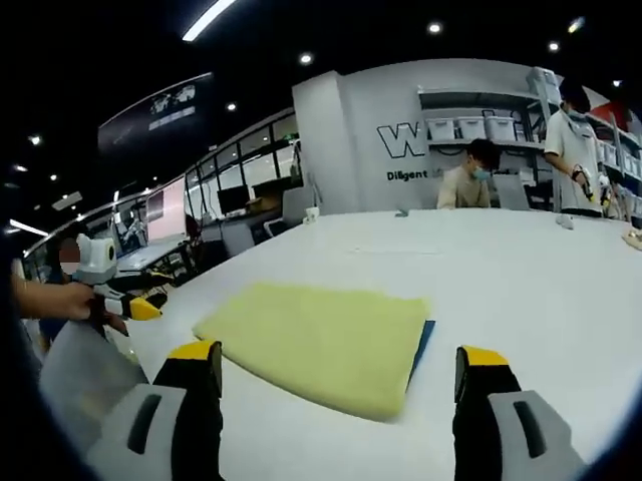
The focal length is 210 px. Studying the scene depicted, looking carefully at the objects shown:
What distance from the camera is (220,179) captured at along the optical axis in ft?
14.76

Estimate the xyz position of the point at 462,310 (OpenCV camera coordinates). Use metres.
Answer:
(0.205, 0.093, 0.278)

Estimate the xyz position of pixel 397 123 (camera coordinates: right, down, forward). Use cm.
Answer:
(85.9, -166.3, 231.9)

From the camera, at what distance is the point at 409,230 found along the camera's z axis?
729mm

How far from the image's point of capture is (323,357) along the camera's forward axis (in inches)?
9.94

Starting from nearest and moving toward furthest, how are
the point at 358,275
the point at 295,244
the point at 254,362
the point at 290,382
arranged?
the point at 290,382, the point at 254,362, the point at 358,275, the point at 295,244

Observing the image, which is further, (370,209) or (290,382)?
(370,209)

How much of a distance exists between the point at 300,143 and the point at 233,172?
2.47 meters

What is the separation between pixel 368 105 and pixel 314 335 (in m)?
3.00

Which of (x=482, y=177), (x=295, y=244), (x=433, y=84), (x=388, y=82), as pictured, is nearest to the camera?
(x=295, y=244)

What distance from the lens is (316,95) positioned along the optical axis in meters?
2.36

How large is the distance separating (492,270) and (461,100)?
240.5 centimetres

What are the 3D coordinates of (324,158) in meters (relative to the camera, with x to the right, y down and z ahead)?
(-0.099, -1.228, 2.642)

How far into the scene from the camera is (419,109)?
2.12 metres

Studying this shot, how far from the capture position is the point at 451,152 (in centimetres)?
211.4

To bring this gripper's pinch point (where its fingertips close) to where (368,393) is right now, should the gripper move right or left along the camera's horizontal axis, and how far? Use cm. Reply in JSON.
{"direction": "right", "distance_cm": 2.8}

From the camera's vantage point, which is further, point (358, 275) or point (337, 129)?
point (337, 129)

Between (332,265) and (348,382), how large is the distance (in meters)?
0.36

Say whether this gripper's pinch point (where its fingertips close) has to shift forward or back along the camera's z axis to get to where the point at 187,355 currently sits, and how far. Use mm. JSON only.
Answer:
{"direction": "back", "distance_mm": 54}

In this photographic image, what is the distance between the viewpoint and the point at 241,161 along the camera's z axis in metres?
4.10

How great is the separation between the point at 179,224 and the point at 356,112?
273.5 centimetres

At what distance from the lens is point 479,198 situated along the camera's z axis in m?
1.12

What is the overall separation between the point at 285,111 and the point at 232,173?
6.341ft

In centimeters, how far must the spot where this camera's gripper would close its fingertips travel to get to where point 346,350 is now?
15.2

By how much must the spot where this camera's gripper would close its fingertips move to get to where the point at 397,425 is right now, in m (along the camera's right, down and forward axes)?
(0.051, 0.109, 0.014)

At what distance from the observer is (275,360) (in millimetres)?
256

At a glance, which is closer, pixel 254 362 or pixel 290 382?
pixel 290 382
